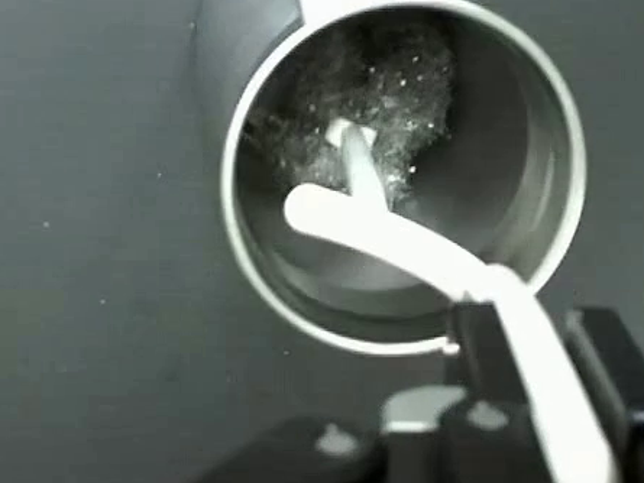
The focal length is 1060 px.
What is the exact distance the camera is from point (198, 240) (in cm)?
48.3

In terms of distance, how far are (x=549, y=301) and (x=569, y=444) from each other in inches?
15.11

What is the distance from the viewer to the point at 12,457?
0.507 meters

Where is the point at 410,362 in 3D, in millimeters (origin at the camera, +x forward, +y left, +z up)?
(508, -43, -58)

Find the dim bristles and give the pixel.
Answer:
(414, 97)

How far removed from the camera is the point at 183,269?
1.595ft

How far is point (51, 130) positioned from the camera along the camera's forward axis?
0.460 m

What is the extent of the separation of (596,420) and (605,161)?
366 mm

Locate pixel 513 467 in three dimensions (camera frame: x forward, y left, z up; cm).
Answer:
(11.5, -2.1, -2.5)

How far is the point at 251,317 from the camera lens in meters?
0.497

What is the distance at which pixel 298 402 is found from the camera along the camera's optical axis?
51.4 centimetres

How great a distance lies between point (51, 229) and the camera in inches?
18.62

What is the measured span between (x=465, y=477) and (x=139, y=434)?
41.8cm

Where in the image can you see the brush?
[450,265]

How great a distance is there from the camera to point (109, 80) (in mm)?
455
